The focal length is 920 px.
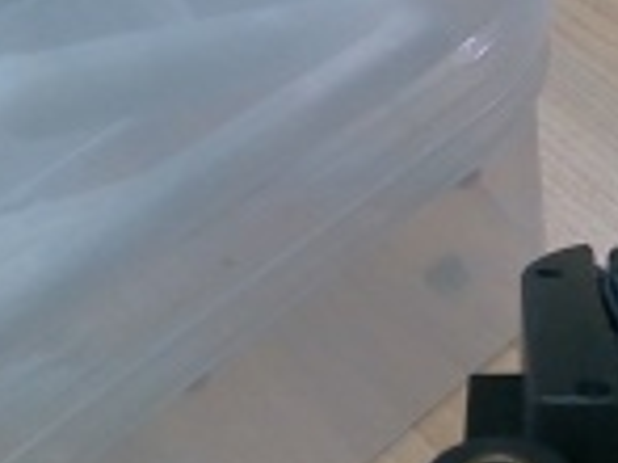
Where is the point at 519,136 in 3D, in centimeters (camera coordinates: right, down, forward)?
(4.0, -1.8, 17.0)

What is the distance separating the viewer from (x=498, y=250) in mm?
198

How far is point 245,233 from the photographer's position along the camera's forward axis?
0.463 feet

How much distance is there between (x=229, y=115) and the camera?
0.442 feet

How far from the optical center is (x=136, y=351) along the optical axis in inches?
5.59

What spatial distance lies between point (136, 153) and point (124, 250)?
13mm

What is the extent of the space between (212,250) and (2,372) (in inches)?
1.24

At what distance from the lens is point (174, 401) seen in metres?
0.164

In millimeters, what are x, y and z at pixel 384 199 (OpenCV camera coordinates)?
(13, -5, 150)

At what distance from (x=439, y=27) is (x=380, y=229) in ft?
0.112

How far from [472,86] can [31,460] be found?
8.7 centimetres

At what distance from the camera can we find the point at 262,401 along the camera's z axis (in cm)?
18.1

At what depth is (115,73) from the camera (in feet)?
0.426

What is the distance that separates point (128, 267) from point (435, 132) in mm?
51

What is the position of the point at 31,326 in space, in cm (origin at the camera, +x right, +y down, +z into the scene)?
(-3.5, 1.3, 13.3)

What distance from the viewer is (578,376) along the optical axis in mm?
77

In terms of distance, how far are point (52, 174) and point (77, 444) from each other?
4.1 centimetres

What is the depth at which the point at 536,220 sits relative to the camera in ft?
0.672
